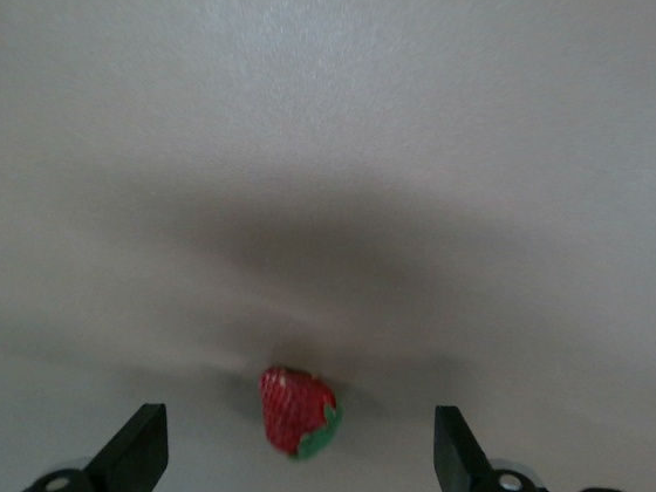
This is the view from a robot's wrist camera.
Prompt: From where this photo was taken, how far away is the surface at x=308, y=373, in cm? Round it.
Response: ~19 cm

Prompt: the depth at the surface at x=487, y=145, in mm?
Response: ~169 mm

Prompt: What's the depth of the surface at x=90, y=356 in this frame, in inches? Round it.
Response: ~7 in

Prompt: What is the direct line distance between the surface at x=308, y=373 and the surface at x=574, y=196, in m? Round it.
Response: ~0.13 m

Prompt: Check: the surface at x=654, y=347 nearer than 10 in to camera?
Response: Yes

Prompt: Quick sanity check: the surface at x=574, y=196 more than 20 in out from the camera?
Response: No

